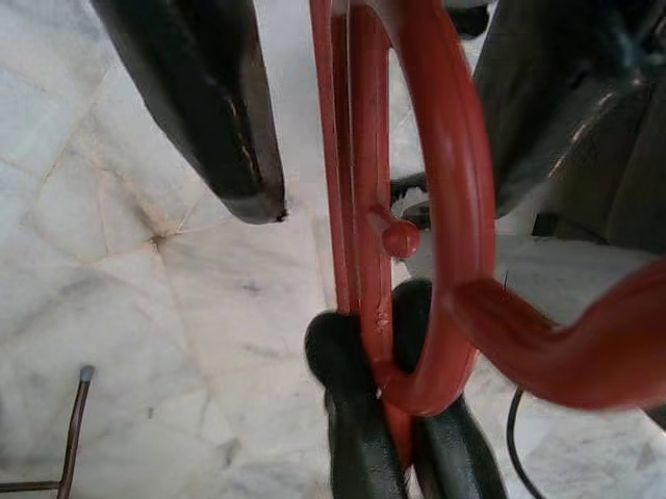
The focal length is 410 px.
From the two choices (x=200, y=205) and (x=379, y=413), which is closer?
(x=379, y=413)

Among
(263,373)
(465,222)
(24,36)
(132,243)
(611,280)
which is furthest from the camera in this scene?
(263,373)

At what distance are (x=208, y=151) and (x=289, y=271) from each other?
2.708 ft

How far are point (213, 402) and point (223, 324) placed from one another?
0.226m

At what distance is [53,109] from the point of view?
2.294 feet

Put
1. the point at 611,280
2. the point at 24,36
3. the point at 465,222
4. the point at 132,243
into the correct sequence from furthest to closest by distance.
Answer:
the point at 132,243
the point at 24,36
the point at 611,280
the point at 465,222

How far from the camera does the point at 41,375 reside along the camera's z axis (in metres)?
0.902

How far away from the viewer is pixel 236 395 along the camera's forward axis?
1.003m

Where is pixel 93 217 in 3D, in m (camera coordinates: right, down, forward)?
(-0.453, -0.069, 0.782)

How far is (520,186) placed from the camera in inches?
3.39

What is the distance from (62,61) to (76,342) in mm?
557

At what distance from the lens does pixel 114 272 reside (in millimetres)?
833

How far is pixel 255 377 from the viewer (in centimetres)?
99.0

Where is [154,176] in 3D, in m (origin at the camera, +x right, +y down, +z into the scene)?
(-0.329, -0.145, 0.767)

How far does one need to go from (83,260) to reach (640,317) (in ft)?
3.051

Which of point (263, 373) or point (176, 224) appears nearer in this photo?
point (176, 224)

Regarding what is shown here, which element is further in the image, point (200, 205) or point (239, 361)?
point (239, 361)

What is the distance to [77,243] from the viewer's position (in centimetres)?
79.8

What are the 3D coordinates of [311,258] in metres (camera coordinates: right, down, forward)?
(-0.043, 0.009, 0.881)

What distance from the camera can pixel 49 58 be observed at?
669 mm

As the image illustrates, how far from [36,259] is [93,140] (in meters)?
0.270

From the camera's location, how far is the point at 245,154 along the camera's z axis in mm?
67
